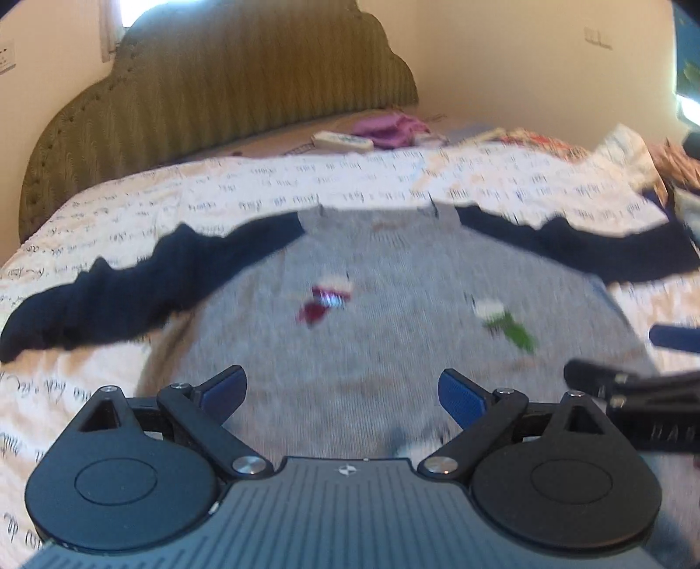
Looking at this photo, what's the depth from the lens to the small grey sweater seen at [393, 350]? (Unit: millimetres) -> 244 mm
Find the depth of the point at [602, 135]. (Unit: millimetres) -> 1251 mm
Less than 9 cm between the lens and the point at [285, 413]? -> No
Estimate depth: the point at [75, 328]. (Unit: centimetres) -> 24.0 cm
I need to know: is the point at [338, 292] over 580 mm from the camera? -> No
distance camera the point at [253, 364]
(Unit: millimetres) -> 234 mm
